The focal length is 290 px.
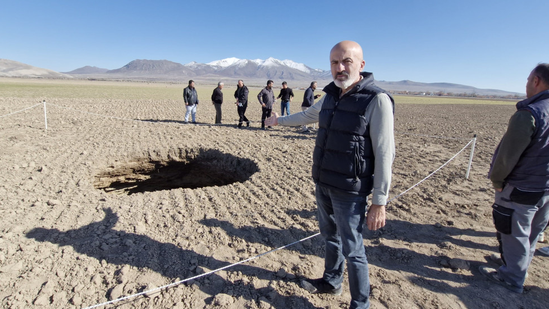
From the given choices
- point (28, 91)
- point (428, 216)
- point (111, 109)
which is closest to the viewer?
point (428, 216)

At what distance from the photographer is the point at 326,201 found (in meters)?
2.39

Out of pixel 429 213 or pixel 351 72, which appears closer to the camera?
pixel 351 72

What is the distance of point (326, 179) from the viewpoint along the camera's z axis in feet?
7.17

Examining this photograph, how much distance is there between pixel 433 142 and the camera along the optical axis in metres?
10.0

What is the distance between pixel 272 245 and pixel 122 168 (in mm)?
4843

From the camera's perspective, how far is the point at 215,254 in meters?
3.29

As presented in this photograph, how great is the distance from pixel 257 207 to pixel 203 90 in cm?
5073

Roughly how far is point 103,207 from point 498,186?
15.6ft

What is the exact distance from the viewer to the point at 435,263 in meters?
3.30

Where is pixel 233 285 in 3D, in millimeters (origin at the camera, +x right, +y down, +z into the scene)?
(-402, 1277, 2811)

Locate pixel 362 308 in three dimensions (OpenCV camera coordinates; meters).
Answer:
(0.67, 1.18, 2.26)

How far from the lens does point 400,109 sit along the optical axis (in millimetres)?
27623

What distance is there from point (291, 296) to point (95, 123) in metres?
10.5

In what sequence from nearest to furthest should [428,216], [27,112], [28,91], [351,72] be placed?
[351,72]
[428,216]
[27,112]
[28,91]

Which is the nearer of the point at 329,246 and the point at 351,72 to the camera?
the point at 351,72

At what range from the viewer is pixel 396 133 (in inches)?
438

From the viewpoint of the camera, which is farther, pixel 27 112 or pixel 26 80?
pixel 26 80

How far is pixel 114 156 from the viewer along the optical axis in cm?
663

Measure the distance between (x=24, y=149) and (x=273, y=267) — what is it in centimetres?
681

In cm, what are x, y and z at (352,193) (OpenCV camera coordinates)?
(55, 28, 208)

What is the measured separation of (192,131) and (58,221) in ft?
20.5

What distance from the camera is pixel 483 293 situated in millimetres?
2808
